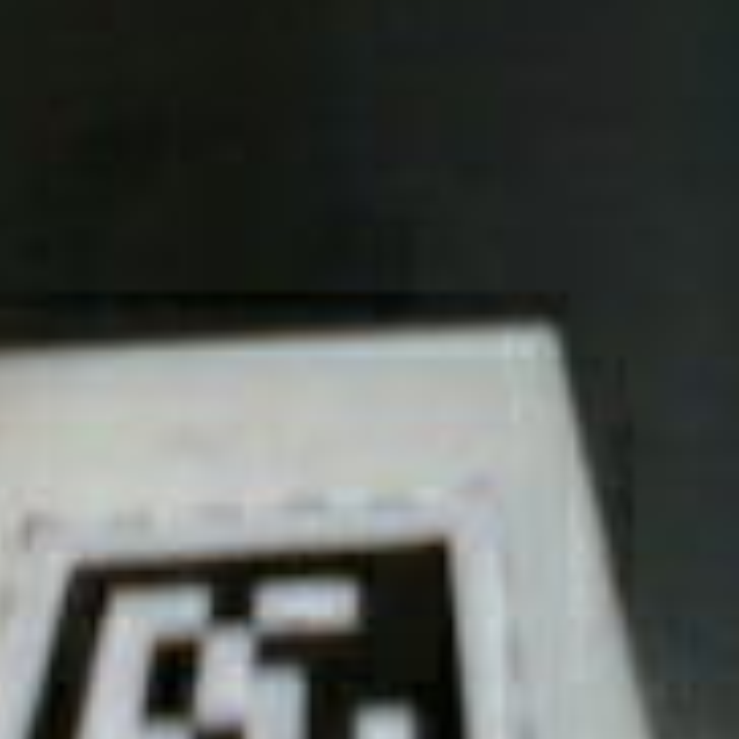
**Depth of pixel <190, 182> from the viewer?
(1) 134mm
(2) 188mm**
(1) 134mm

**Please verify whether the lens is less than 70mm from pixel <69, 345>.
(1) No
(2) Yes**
(1) No

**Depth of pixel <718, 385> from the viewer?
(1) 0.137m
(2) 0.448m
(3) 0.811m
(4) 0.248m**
(1) 0.137m

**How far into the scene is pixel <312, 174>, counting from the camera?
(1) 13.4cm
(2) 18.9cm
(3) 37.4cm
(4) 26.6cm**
(1) 13.4cm

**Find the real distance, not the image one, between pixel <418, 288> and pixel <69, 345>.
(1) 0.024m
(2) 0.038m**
(2) 0.038m

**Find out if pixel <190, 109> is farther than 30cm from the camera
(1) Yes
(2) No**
(2) No

